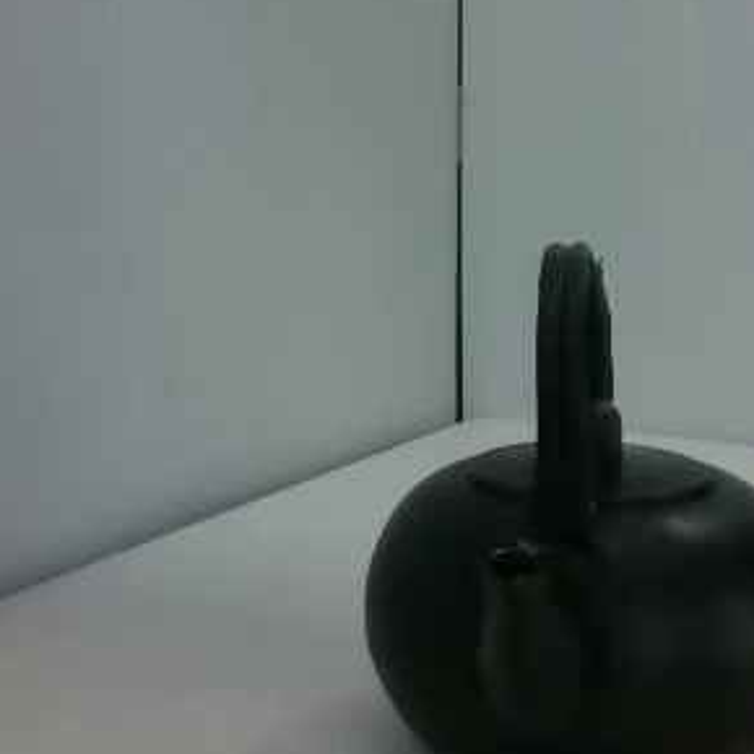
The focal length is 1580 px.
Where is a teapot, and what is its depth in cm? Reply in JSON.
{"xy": [599, 625], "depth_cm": 41.7}
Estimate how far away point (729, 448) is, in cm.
87.7
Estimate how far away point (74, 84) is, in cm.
66.9
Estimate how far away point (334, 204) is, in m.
0.839
